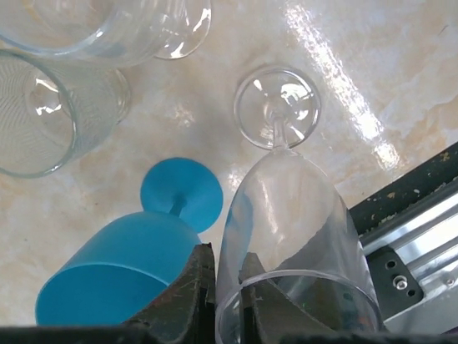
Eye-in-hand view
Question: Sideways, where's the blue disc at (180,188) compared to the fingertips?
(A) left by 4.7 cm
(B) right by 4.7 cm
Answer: (A)

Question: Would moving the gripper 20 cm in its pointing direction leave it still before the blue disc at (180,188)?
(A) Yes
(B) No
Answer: (B)

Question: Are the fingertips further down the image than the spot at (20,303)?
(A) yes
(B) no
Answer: (B)

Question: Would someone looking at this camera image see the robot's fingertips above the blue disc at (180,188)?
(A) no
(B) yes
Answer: (A)

